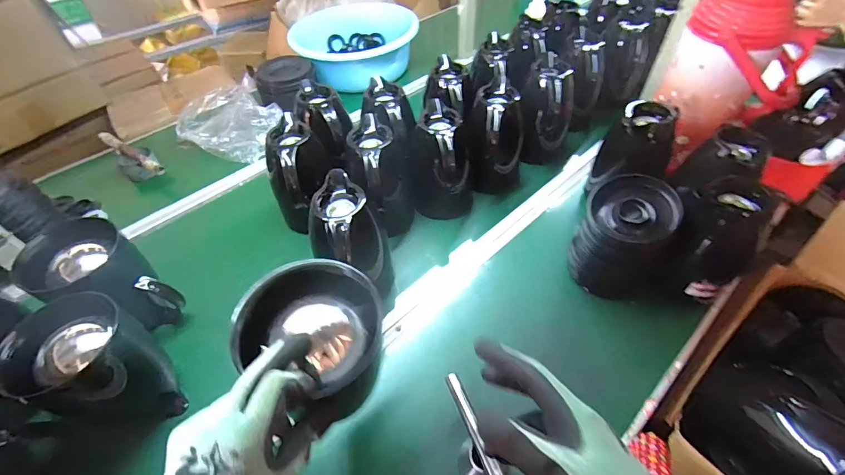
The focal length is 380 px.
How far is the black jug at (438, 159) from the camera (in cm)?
75.0
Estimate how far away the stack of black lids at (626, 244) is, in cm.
62.5
